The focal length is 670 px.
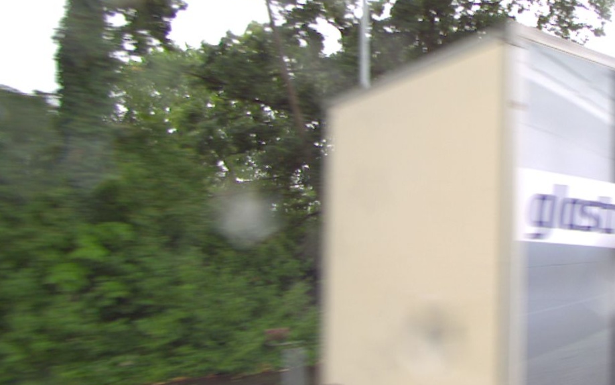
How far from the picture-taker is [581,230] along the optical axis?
11.1 ft

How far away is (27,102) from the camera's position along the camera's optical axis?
384 inches

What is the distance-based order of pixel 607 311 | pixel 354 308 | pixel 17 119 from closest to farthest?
pixel 607 311 < pixel 354 308 < pixel 17 119

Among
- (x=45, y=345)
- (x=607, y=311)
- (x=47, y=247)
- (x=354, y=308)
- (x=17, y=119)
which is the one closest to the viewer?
(x=607, y=311)

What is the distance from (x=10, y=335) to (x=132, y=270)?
151cm

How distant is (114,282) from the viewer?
26.6ft

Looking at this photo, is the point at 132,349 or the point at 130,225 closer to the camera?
the point at 132,349

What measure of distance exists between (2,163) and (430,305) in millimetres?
5979

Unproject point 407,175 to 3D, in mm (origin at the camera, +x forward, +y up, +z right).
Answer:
(4044, 104, 617)

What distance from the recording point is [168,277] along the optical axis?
27.4 feet

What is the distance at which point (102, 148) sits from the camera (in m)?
9.70

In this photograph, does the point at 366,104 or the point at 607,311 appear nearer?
the point at 607,311

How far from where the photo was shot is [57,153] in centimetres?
856

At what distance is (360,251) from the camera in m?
4.45

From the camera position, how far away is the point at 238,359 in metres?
8.31

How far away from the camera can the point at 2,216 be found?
8.30 m

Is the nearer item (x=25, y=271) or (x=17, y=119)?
(x=25, y=271)

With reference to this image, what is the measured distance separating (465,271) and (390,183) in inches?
36.5

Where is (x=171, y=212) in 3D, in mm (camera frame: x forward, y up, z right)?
(9905, -288, -1862)

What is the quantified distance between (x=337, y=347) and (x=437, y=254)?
1232mm

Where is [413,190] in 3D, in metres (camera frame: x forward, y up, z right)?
(3.98, 0.02, 0.64)

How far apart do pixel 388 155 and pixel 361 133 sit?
344mm

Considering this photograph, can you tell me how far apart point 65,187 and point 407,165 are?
5.46 m
